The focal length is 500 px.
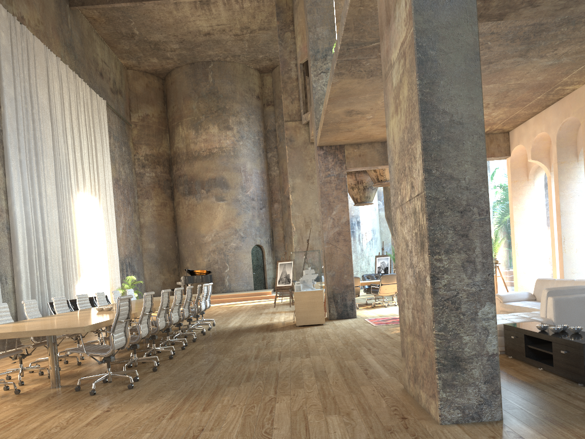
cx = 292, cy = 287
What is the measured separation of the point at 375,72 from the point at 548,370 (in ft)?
15.1

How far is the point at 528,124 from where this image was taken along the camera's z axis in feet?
33.5

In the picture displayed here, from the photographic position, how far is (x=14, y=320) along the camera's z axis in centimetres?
1295

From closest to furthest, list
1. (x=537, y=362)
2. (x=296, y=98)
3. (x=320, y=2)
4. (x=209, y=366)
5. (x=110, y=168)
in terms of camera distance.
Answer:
(x=537, y=362), (x=209, y=366), (x=320, y=2), (x=296, y=98), (x=110, y=168)

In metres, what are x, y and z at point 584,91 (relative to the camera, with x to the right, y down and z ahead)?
(4.81, -3.22, 8.27)

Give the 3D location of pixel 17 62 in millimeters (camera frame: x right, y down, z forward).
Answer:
(-7497, -6140, 13682)

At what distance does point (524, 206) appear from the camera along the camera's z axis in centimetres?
1120

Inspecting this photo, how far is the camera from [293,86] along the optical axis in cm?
1800

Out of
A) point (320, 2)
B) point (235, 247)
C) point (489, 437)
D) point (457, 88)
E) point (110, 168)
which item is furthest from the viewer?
point (235, 247)

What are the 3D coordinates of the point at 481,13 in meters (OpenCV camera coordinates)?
(1.64, -2.38, 4.36)

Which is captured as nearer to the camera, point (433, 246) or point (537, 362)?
point (433, 246)

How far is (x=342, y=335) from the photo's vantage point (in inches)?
334

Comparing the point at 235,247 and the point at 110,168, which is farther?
the point at 235,247

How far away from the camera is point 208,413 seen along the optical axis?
168 inches

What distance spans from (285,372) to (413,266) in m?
2.38

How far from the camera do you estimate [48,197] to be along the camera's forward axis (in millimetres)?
14968

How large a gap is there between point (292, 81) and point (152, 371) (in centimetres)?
1440

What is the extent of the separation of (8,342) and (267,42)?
20.3 m

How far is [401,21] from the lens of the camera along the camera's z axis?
372cm

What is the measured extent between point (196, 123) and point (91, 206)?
8.44 metres

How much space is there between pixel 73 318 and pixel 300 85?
1403 cm

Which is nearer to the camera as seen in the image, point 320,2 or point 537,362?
point 537,362

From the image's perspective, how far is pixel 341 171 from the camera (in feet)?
36.4
